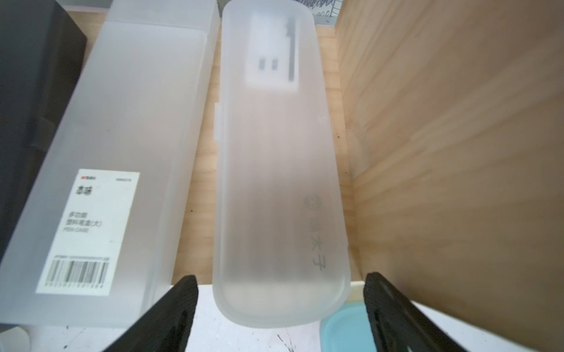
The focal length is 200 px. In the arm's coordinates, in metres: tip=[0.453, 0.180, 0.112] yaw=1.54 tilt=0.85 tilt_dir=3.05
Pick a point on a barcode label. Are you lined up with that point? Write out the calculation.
Barcode label: at (88, 235)
Where the gripper would land, going straight down: (279, 283)
Gap right in the image ~ -0.095 m
Gap up in the image ~ 0.020 m
Image right, in the arm's axes = (cos(yaw), sin(yaw)) = (cos(1.54), sin(1.54)) = (0.031, 1.000)
Image up, in the arm's axes = (-sin(yaw), cos(yaw)) = (-1.000, 0.031)
Move = gap right * image right + gap up * image up = -0.095 * (0.031, 1.000) + 0.020 * (-1.000, 0.031) = (-0.023, -0.094) m
New position = tip + move = (0.453, 0.180) + (-0.023, -0.094) = (0.430, 0.086) m
Distance to move = sqrt((-0.023)**2 + (-0.094)**2) = 0.097 m
Lined up (within 0.02 m)? 0.097 >= 0.02, so no
